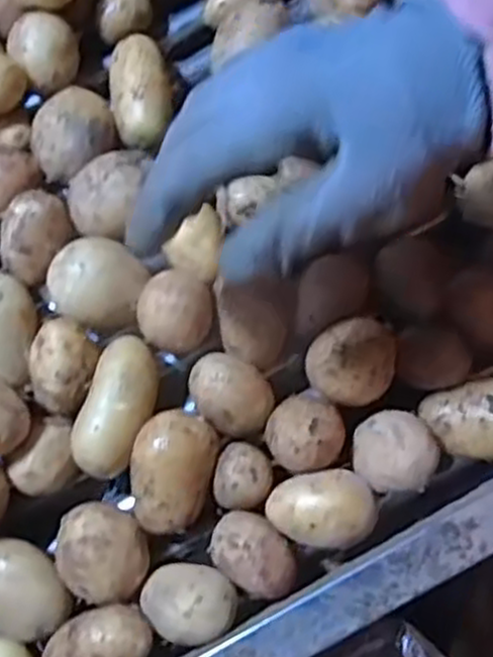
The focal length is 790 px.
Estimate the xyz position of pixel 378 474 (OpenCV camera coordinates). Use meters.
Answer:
(0.066, 0.073, 0.387)

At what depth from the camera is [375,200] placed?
11.62 inches

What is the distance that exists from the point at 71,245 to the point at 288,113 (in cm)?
18.5

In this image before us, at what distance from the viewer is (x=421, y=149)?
290 millimetres

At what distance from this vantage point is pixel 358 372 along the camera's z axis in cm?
38.9

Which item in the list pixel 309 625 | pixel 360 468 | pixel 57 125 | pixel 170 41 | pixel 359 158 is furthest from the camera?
pixel 170 41

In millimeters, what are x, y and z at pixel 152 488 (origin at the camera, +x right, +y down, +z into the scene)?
(-47, 80, 386)

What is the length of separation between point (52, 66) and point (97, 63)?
0.040 m

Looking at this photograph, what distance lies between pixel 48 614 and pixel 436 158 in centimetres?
28.0

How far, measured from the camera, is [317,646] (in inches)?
13.77

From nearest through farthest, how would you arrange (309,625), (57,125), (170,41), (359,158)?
(359,158), (309,625), (57,125), (170,41)

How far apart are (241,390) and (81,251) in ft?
0.381

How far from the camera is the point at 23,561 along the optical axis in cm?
38.8

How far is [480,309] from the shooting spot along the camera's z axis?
1.344 feet

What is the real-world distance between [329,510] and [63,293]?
0.591ft

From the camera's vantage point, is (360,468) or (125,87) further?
(125,87)

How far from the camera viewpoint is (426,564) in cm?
35.8

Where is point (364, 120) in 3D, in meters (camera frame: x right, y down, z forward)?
(0.042, -0.073, 0.288)

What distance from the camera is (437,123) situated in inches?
11.30

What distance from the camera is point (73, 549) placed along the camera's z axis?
1.233 feet

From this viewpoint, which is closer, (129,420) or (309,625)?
(309,625)

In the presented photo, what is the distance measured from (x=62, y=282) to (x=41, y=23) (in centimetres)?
15.4

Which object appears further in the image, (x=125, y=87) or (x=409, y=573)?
(x=125, y=87)
